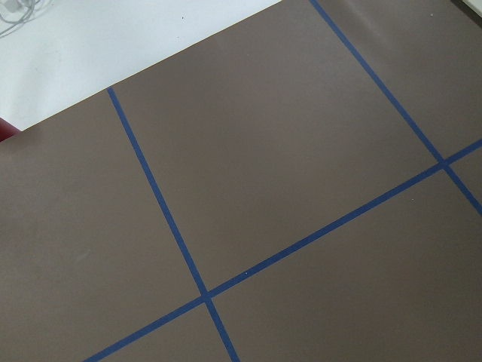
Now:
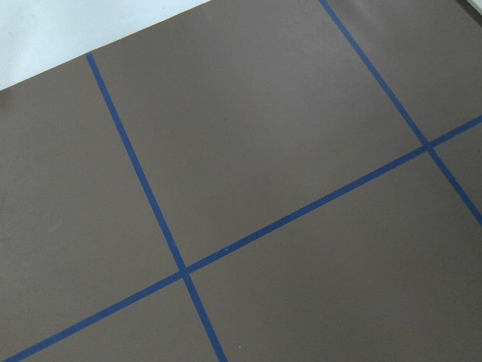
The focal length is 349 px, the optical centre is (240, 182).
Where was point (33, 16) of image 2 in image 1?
[57, 52]
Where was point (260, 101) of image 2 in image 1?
[274, 126]
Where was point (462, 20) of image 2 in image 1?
[473, 35]
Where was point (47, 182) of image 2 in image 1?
[74, 213]
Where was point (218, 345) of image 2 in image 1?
out of view
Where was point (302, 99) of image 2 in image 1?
[315, 121]
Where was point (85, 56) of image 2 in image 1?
[106, 91]
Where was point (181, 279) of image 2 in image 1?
[204, 303]
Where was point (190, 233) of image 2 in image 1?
[210, 258]
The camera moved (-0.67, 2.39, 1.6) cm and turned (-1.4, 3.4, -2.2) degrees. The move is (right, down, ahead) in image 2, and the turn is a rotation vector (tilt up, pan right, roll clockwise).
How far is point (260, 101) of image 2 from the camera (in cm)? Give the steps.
In image 1: (274, 126)
Lens distortion: small
With the camera's turn undone = (274, 126) rotated by (1.4, -3.4, 2.2) degrees = (256, 118)
Parallax in y = 118 - 101 = 17 px
Pixels from centre = 118 - 182 = -64 px
Depth = (focal length · move down - pixels from centre · move ahead) / parallax = (349 · 2.39 - (-64) · 1.6) / 17 = (834.11 - (-102.4)) / 17 = 936.51 / 17 = 55.1 cm
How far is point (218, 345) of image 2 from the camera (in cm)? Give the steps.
In image 1: out of view, so can't triangulate
Estimated depth ≈ 46.1 cm
